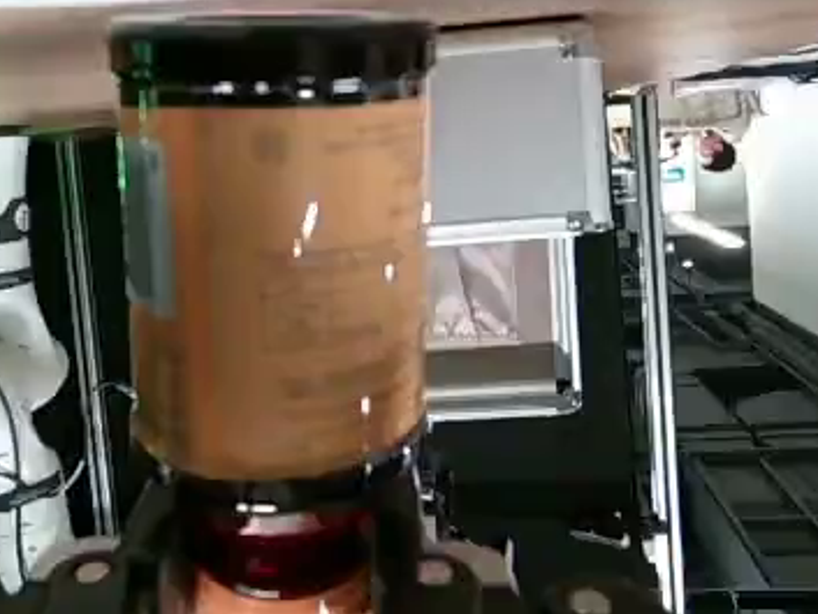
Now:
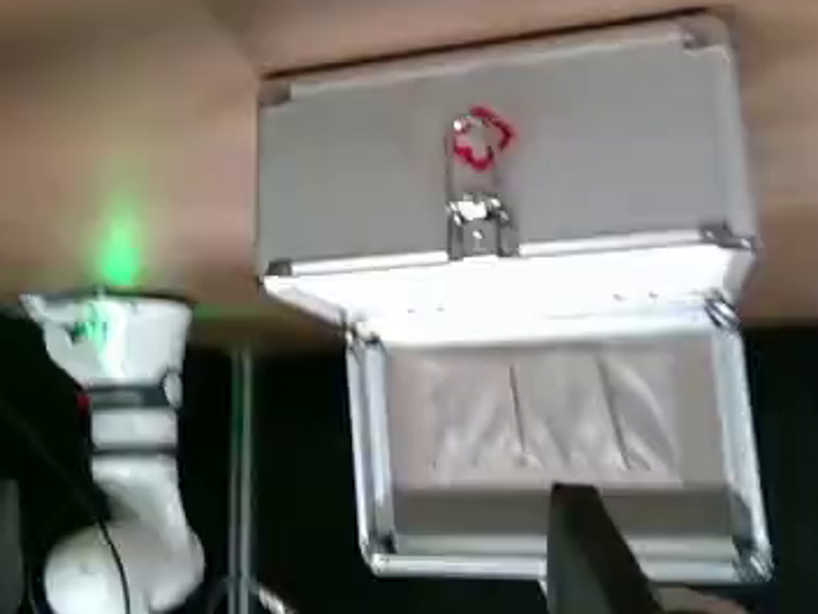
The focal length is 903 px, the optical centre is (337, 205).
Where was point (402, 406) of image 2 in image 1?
hidden
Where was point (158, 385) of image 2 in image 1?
[8, 217]
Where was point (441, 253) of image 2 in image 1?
hidden
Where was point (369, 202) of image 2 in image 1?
hidden
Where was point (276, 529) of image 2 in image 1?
[117, 302]
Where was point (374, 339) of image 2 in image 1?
hidden
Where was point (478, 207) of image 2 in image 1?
hidden
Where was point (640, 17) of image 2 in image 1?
[524, 19]
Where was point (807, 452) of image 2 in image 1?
hidden
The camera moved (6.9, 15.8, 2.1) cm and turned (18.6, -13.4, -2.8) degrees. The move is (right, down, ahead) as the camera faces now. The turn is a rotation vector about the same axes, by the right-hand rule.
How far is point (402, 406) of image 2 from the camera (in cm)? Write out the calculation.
Same point in image 1: hidden, so can't triangulate
Depth by eye: about 62.9 cm
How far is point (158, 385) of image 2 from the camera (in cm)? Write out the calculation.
Same point in image 1: (8, 217)
Lens distortion: small
With the camera's turn undone = (8, 217) rotated by (-18.6, 13.4, 2.8) degrees = (215, 503)
Parallax in y = 503 - 385 = 118 px
Pixels from centre = 503 - 205 = 298 px
Depth = (focal length * move down - pixels from centre * move ahead) / parallax = (903 * 15.8 - 298 * 2.1) / 118 = (14267.4 - 625.8) / 118 = 13641.6 / 118 = 115.6 cm
